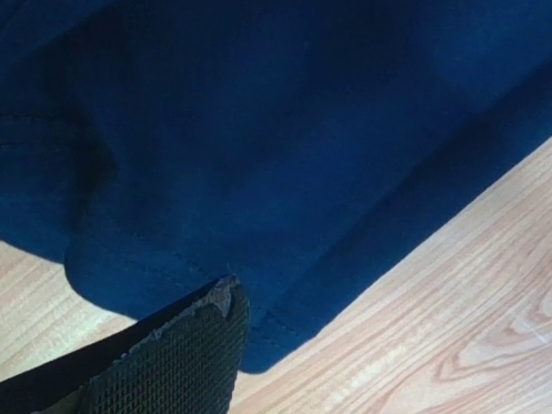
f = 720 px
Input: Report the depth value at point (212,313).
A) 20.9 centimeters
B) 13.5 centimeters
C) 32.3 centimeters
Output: B)
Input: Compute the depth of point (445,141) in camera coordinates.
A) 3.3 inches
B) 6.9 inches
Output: B)
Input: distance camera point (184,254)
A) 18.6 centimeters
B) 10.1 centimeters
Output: A)
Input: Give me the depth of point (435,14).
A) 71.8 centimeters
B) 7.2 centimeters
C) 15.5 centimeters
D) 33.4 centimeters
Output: C)
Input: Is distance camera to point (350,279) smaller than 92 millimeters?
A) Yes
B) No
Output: B)
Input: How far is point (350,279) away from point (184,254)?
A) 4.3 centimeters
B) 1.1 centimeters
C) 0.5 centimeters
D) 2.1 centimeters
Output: A)
